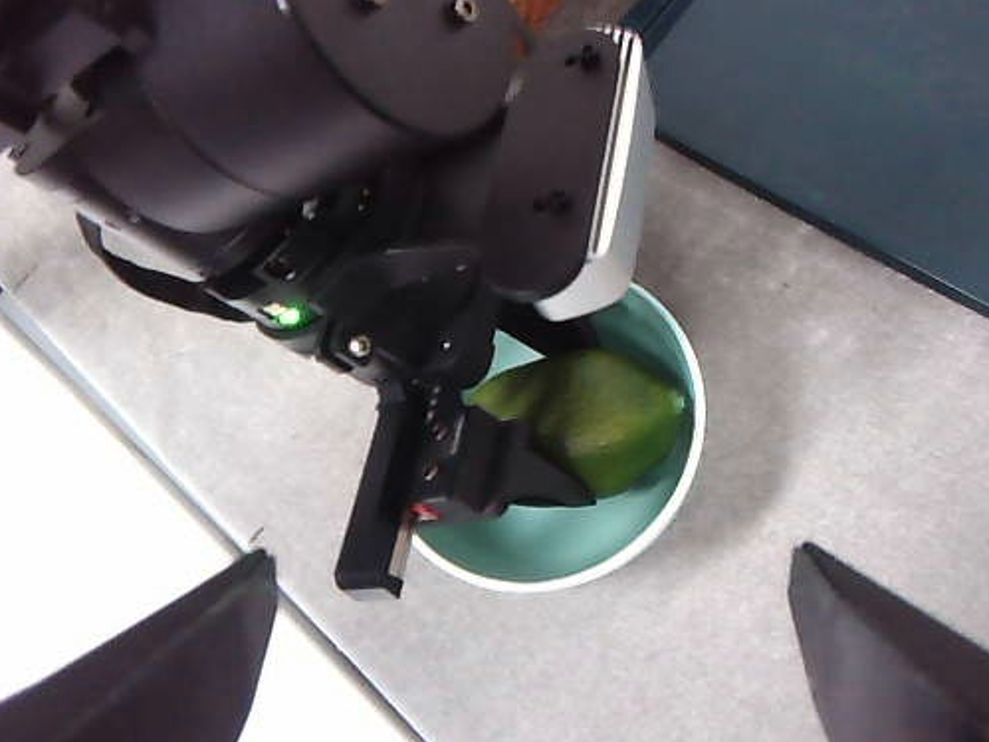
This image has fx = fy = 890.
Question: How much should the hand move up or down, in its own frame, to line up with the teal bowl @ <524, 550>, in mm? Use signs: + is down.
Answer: 113

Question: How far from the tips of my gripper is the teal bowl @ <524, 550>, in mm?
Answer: 210

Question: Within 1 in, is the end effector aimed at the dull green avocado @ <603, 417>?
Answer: No.

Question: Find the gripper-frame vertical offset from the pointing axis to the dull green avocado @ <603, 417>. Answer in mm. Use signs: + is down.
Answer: 57

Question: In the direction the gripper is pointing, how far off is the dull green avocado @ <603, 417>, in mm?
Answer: 174

